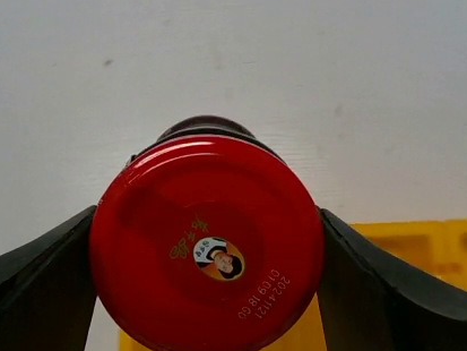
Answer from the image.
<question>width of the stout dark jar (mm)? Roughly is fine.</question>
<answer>65 mm.</answer>
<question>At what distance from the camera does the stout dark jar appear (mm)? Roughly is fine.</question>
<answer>122 mm.</answer>
